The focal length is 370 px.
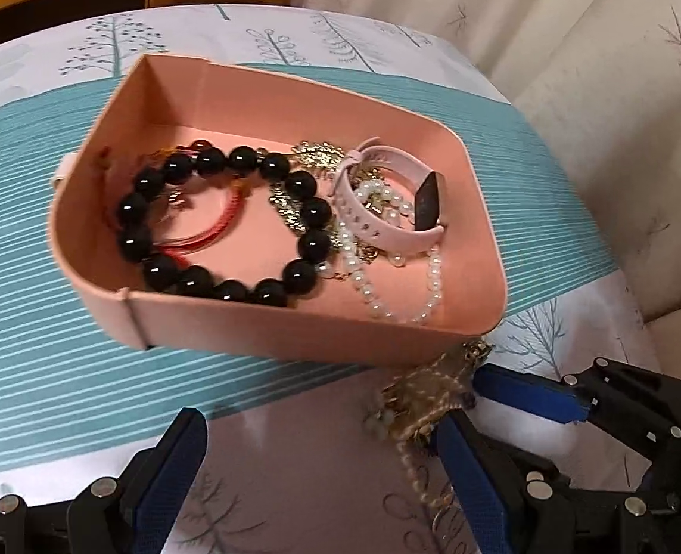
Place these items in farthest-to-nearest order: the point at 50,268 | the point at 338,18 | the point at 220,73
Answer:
1. the point at 338,18
2. the point at 220,73
3. the point at 50,268

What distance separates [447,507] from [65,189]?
20.1 cm

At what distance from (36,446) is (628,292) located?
484mm

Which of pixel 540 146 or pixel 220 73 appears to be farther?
pixel 540 146

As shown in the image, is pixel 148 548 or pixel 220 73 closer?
pixel 148 548

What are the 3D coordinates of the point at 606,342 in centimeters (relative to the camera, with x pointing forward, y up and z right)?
(24.7, -4.7, 22.7)

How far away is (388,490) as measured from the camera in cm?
13.5

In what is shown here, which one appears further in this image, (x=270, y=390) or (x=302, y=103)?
(x=302, y=103)

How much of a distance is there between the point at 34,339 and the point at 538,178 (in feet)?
1.316

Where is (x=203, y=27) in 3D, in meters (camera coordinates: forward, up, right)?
(0.250, 0.222, -0.113)

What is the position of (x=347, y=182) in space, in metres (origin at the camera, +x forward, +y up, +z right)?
(0.165, 0.044, 0.003)

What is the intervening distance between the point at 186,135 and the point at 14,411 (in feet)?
0.534

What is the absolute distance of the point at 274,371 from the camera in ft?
0.468

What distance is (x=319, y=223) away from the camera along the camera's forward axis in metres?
0.161

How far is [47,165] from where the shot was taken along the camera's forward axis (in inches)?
5.72

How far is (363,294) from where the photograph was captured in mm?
165

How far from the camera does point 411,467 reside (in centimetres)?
14.3

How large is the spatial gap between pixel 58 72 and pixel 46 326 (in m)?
0.204

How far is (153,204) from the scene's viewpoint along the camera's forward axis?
14.5 centimetres

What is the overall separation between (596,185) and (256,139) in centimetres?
37.1

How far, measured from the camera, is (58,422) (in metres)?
0.100

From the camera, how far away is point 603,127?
307 mm

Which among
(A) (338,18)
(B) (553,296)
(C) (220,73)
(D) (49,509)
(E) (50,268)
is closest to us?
(D) (49,509)
